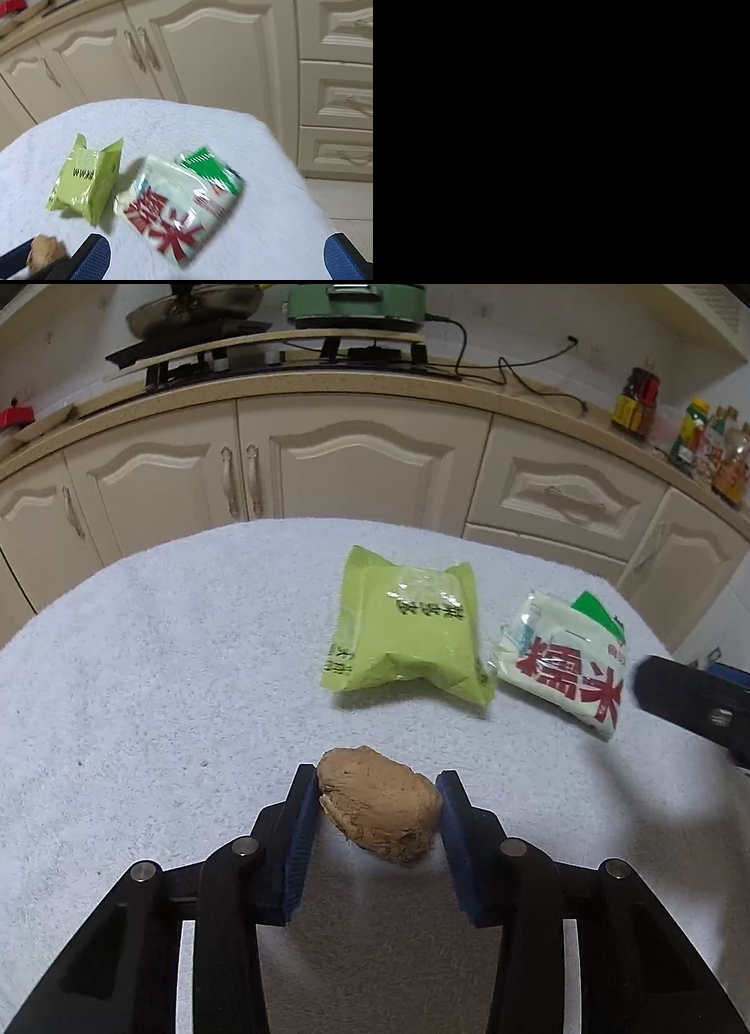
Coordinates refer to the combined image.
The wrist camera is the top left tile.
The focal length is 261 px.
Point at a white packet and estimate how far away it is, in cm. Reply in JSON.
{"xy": [179, 208], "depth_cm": 14.5}
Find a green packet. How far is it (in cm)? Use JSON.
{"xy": [86, 179], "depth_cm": 16.5}
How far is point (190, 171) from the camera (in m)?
0.15
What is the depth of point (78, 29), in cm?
56.3
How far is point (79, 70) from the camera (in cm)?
68.9
